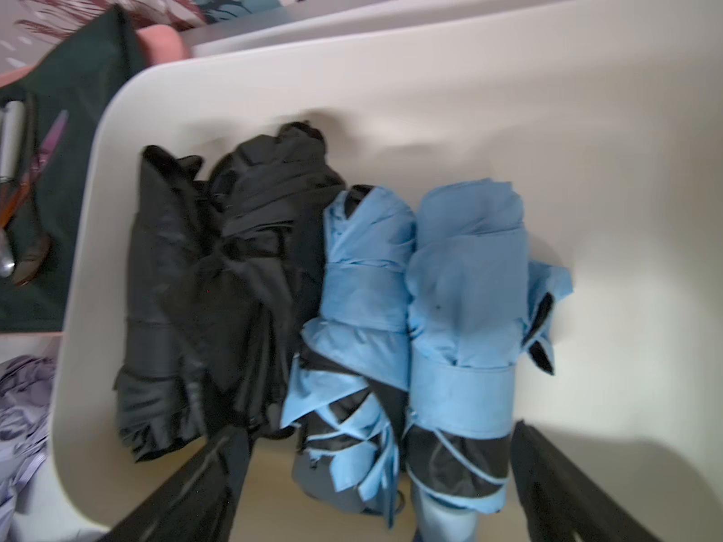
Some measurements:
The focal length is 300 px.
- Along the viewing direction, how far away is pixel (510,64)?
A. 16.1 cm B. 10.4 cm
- A
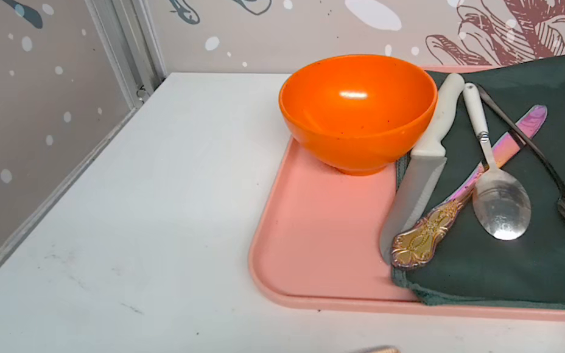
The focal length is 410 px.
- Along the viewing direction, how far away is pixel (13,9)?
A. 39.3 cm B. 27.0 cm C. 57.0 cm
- A
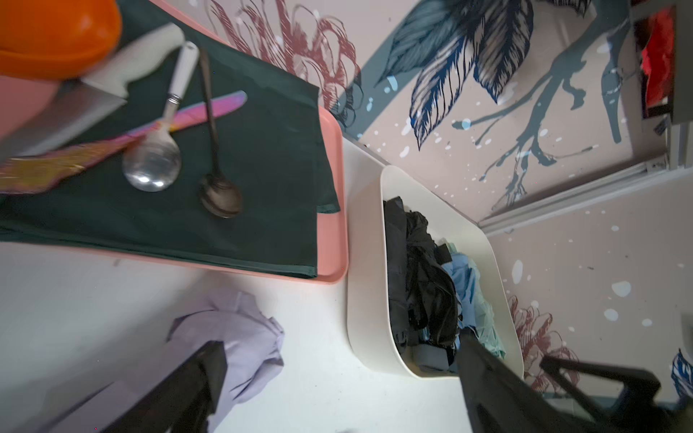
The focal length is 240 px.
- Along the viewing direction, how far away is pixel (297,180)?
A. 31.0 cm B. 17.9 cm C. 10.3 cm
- A
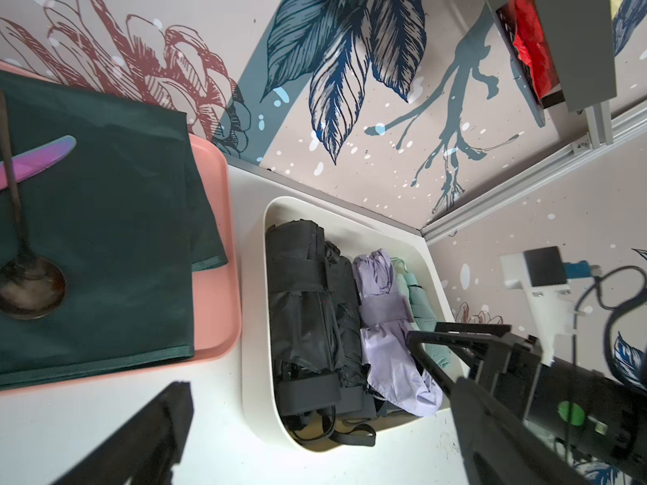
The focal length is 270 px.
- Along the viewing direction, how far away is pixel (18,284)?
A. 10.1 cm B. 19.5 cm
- B
